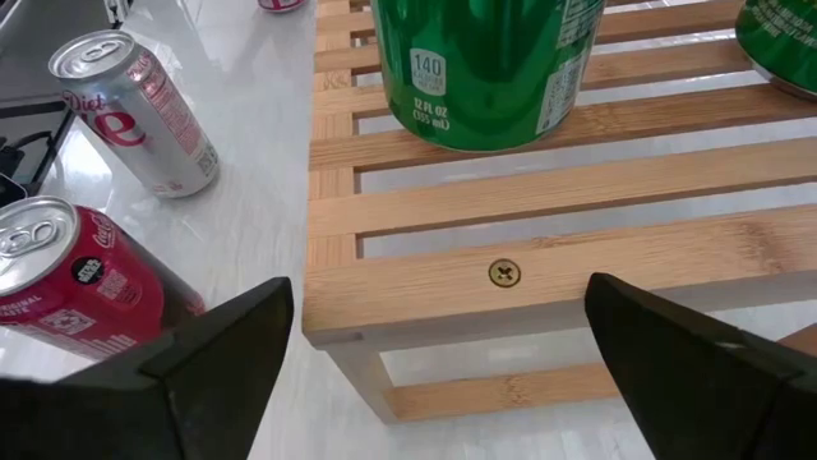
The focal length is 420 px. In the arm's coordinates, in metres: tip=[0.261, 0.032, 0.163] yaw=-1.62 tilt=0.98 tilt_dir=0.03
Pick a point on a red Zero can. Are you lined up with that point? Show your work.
Red Zero can: at (92, 295)
Where the gripper would land if lowered vertically: (449, 312)
Error right in the image: about -0.171 m
Error up in the image: about 0.040 m
Image right, in the arm's axes = (cos(yaw), sin(yaw)) = (cos(-1.62), sin(-1.62)) = (-0.049, -0.999)
Image up, in the arm's axes = (-sin(yaw), cos(yaw)) = (0.999, -0.049)
Move = error right * image right + error up * image up = -0.171 * (-0.049, -0.999) + 0.040 * (0.999, -0.049) = (0.048, 0.169) m
Goal = tip + move = (0.261, 0.032) + (0.048, 0.169) = (0.309, 0.201) m
Length of the move = sqrt(0.048^2 + 0.169^2) = 0.176 m
Lined up (within 0.02 m)? 0.176 >= 0.02, so no
